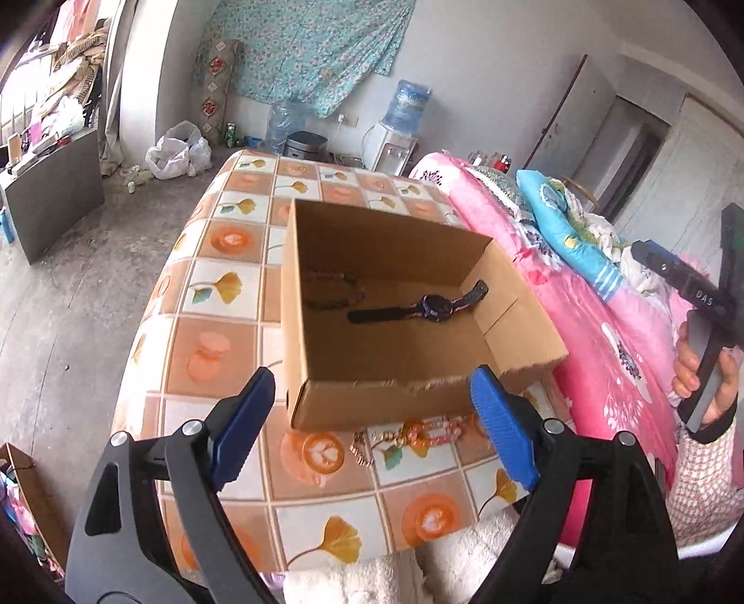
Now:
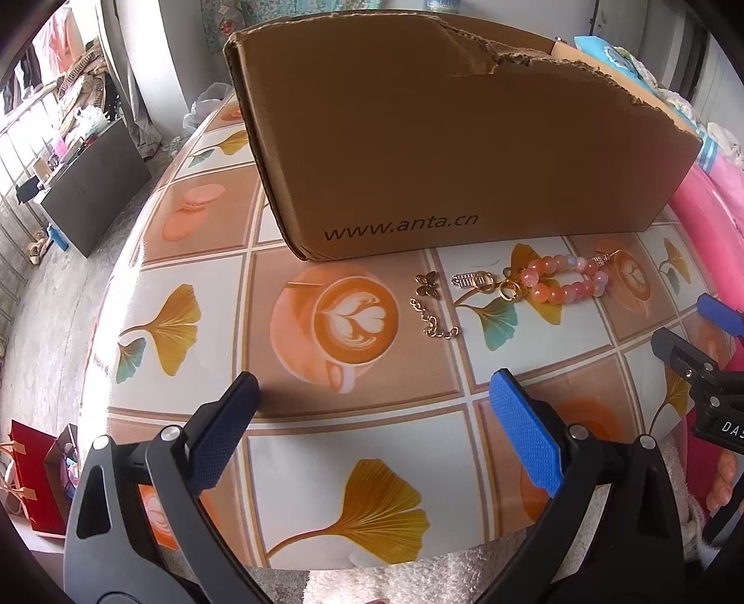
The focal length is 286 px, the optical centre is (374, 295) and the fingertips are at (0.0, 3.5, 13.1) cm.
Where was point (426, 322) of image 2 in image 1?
[357, 456]
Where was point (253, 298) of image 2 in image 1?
[267, 439]
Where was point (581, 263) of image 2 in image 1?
[445, 424]
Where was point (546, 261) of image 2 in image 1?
[423, 425]
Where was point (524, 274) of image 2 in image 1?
[409, 432]
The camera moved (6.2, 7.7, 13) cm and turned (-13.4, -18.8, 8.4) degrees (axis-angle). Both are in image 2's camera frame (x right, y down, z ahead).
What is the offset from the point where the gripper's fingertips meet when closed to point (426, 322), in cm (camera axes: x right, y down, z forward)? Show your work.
Same point in image 1: (357, 456)
Lens distortion: too large to triangulate
Depth ≈ 13.0 cm
Right of the camera = (x - centre x) * depth / focal length = (426 - 374) * 13.0 / 286 = 2.4 cm
Down from the camera = (y - centre y) * depth / focal length = (322 - 295) * 13.0 / 286 = 1.2 cm
Offset = (right, down, depth) - fingertips = (2.4, 1.2, 13.0) - (0.0, 3.5, 13.1) = (2.4, -2.3, -0.1) cm
Is that point where the fingertips would close? no
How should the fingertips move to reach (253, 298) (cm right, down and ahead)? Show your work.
Same point in image 1: (267, 439)
Lens distortion: too large to triangulate
Depth ≈ 13.6 cm
Right of the camera ≈ -6.1 cm
Down from the camera ≈ 0.2 cm
Offset = (right, down, depth) - fingertips = (-6.1, 0.2, 13.6) - (0.0, 3.5, 13.1) = (-6.1, -3.3, 0.5) cm
Is that point where the fingertips would close? no
